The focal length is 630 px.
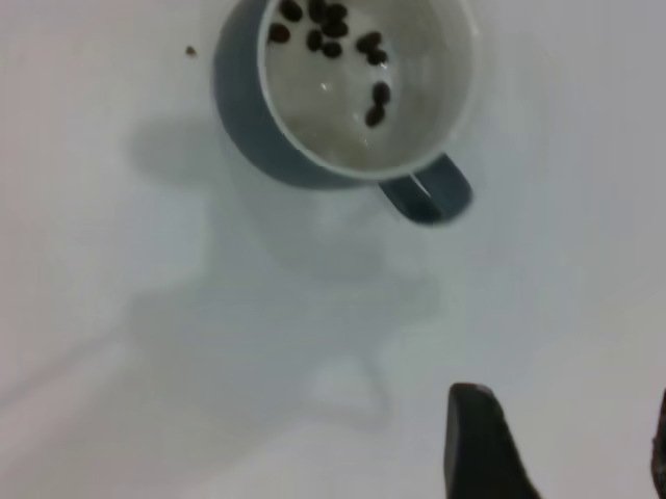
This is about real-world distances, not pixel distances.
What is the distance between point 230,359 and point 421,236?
0.390ft

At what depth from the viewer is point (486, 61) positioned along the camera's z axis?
329 mm

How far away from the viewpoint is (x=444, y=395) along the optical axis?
0.36 metres

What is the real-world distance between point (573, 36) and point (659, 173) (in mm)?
98

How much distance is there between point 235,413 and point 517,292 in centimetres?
17.0

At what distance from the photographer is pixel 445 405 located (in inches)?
14.20

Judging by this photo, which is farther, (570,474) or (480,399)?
(570,474)

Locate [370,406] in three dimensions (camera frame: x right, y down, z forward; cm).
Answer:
(2.4, 8.4, 34.8)

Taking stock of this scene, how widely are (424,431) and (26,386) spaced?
208 mm

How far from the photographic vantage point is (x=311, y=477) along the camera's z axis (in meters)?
0.35

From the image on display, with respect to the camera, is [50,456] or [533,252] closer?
[50,456]

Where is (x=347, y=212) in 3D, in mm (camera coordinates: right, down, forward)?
(10, -22, 323)

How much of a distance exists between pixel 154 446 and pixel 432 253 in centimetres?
17.4

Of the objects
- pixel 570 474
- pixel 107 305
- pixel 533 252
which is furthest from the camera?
pixel 570 474

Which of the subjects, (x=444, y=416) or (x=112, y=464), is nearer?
(x=112, y=464)

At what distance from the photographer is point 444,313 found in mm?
350

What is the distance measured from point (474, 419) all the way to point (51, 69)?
245 millimetres

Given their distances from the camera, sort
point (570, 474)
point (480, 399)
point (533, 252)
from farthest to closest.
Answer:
1. point (570, 474)
2. point (533, 252)
3. point (480, 399)

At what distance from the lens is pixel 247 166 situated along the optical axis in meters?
0.30

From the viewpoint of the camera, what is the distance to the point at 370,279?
0.33 m

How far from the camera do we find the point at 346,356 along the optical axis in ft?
1.11

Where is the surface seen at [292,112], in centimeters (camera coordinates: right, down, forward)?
(-1.7, -6.9, 30.6)

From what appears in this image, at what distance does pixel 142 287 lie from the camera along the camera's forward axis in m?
0.30
